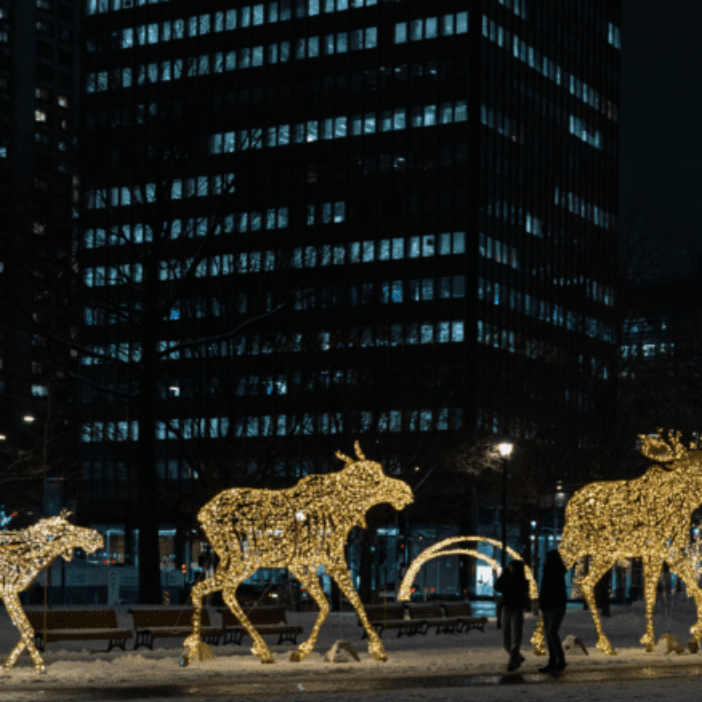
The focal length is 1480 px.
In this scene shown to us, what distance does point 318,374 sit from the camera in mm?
46127

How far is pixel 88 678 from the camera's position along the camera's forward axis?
20714 mm

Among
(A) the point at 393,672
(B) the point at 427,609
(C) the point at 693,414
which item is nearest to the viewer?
(A) the point at 393,672

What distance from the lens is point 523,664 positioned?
24393 millimetres

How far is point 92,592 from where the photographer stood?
53599 mm

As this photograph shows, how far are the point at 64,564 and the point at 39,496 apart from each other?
21140 millimetres

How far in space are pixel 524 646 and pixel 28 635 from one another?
38.0ft

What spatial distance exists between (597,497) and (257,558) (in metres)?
6.79

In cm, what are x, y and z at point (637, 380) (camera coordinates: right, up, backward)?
(898, -93, -4653)

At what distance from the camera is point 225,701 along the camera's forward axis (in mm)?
17710

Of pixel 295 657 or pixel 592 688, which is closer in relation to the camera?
pixel 592 688

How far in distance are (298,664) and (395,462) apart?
25.2 meters

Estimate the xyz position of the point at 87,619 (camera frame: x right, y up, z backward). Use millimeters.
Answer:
(-4845, -4932, -27012)

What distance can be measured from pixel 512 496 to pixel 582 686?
30179mm

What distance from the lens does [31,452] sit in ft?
167

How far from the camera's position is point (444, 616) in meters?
36.9

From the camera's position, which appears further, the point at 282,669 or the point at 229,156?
the point at 229,156

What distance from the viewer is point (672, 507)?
26.6m

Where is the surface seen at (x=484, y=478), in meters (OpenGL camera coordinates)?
(4.77, -4.55, -52.70)

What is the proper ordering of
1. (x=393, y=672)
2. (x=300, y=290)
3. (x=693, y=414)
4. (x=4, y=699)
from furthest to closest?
1. (x=693, y=414)
2. (x=300, y=290)
3. (x=393, y=672)
4. (x=4, y=699)

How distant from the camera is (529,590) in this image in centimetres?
2732

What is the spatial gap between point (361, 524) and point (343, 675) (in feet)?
9.41

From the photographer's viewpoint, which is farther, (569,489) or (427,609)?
(569,489)
